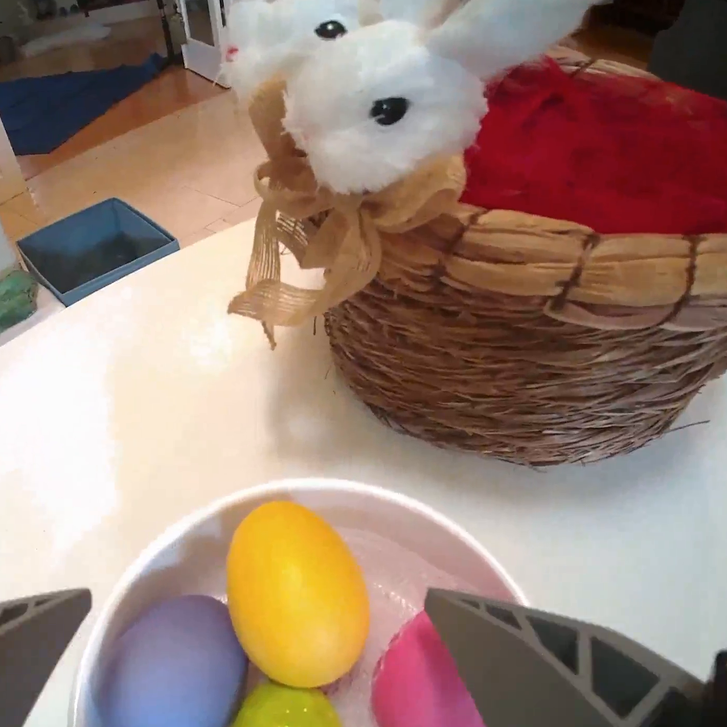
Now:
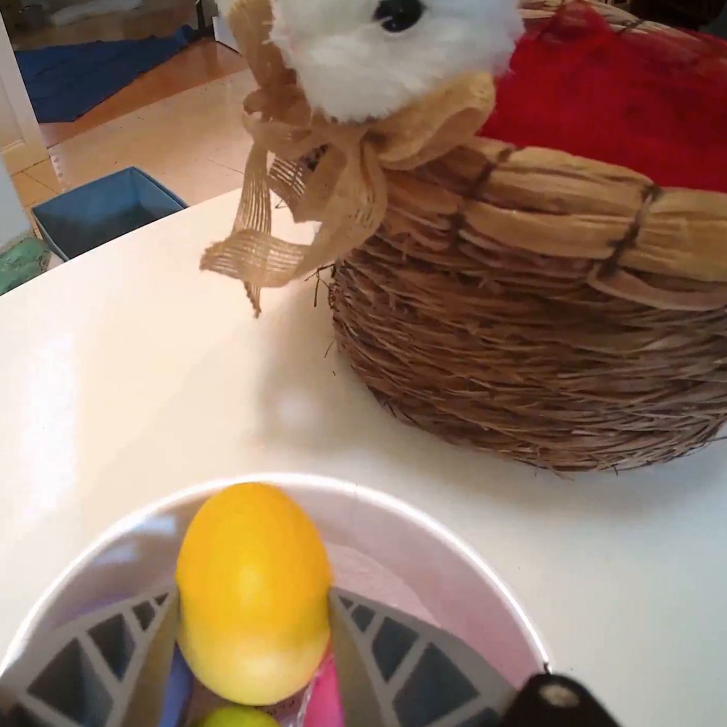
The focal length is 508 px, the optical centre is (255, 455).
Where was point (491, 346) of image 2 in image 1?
[470, 365]
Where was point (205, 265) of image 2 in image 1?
[232, 310]
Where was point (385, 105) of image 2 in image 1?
[379, 182]
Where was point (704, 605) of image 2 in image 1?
[669, 573]
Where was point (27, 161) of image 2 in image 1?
[7, 193]
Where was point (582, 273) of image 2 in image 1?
[539, 306]
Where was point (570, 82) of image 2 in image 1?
[529, 127]
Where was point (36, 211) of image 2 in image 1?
[21, 244]
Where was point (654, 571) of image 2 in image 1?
[622, 546]
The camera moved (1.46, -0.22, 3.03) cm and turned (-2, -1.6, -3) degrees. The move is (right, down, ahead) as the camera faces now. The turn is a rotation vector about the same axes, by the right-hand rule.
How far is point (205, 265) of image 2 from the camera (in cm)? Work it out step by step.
Same point in image 1: (232, 310)
Lens distortion: small
Without the rotation = (232, 310) rotated by (2, 1.6, 3) degrees = (254, 290)
Shift in x = 254 - 205 = 49 px
Pixels from centre = 254 - 255 = -1 px
Depth = (focal length * move right - pixels from centre * move ahead) / shift = (508 * 1.46 - (-1) * 3.03) / 49 = (741.68 - (-3.03)) / 49 = 744.71 / 49 = 15.2 cm
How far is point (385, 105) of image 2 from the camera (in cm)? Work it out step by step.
Same point in image 1: (379, 182)
Lens distortion: too large to triangulate
Depth by eye ≈ 10.6 cm
